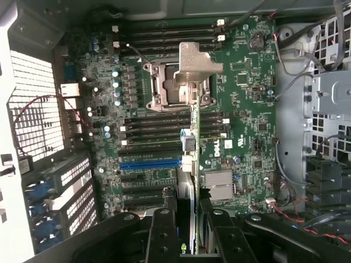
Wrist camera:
(1) How far is the CPU socket seen at <165, 88> from me, looking through this camera?
Solution: 12.4in
(2) Depth estimate for the point at <158, 211>, please.
Solution: 4.3in
(3) For the log: distance between the CPU socket seen at <165, 88> and the point at <165, 124>?
Solution: 2.1in
(4) Is the camera more than 10in away from the point at <262, 135>? (yes/no)
Solution: yes
(5) Depth to the point at <165, 124>, please.
Solution: 12.7in
